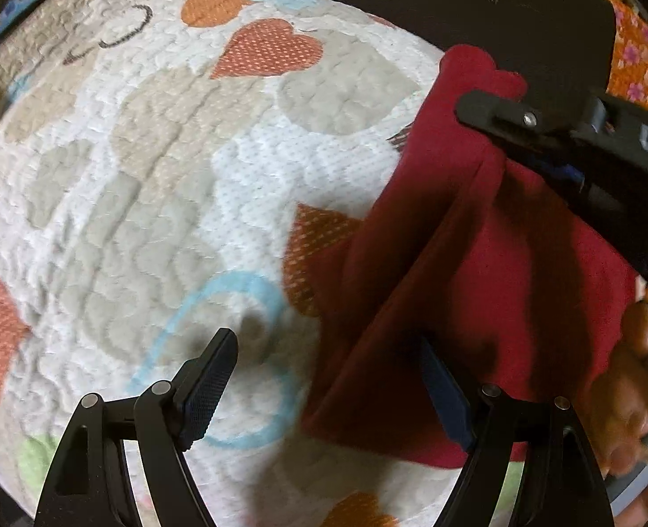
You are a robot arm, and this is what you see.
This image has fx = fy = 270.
How far do you reckon point x=125, y=165 is from point x=126, y=238? I need it in m.

0.048 m

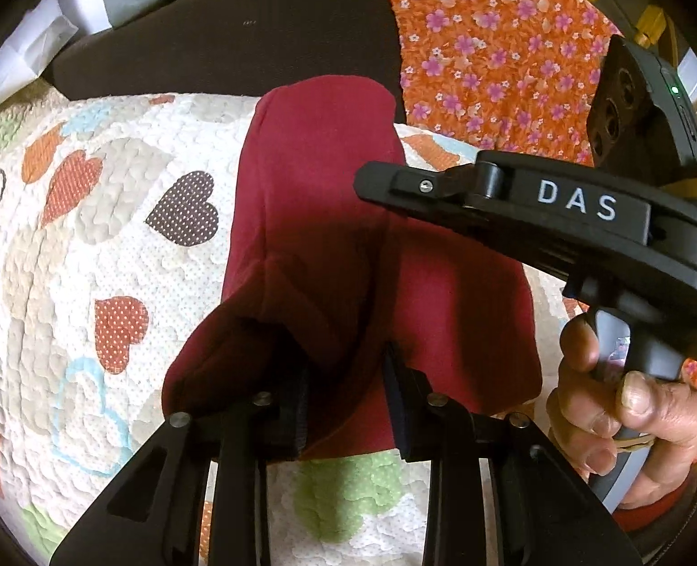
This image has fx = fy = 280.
How far do you reckon point x=340, y=471 is from point x=283, y=133? I need it in m.

0.211 m

